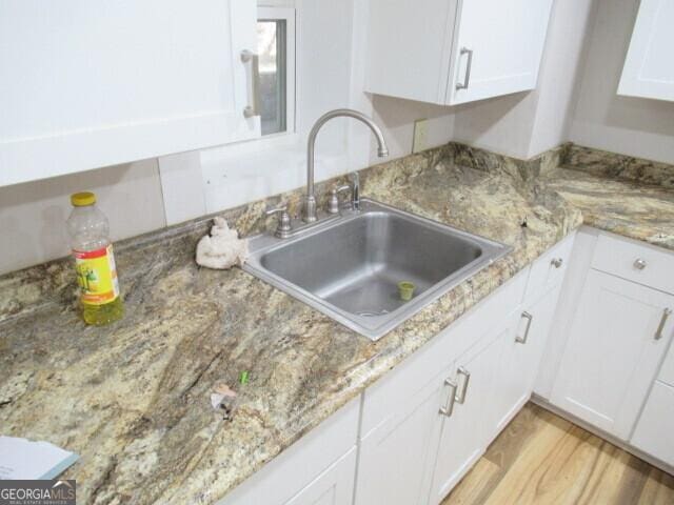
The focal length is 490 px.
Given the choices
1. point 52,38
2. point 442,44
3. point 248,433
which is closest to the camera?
point 52,38

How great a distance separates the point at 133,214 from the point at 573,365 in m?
1.62

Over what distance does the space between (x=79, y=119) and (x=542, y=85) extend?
1.60 meters

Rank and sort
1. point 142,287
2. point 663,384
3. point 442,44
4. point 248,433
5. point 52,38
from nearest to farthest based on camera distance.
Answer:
1. point 52,38
2. point 248,433
3. point 142,287
4. point 442,44
5. point 663,384

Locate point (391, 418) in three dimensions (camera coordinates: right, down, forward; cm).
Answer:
(12, 36, 106)

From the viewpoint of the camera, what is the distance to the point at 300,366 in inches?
34.4

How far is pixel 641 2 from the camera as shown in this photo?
1.56 m

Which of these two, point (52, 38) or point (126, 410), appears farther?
point (126, 410)

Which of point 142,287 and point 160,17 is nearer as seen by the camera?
point 160,17

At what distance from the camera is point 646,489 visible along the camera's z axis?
1.72 metres

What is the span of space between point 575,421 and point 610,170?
1.03 metres

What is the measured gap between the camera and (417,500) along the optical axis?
4.51 ft

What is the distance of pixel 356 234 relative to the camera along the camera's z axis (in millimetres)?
1531

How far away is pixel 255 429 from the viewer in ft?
2.44

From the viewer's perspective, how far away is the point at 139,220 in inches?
44.2

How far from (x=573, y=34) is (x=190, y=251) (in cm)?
158

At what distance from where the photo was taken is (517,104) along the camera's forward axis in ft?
6.00

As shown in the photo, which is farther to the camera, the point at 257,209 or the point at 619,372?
the point at 619,372

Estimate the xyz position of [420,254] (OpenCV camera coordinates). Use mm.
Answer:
(261, 5, 1528)

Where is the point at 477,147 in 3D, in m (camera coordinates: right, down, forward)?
(0.57, -0.43, 1.99)

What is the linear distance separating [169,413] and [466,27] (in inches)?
44.8

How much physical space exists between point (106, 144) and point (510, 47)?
1251 mm

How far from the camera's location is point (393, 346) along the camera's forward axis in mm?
936
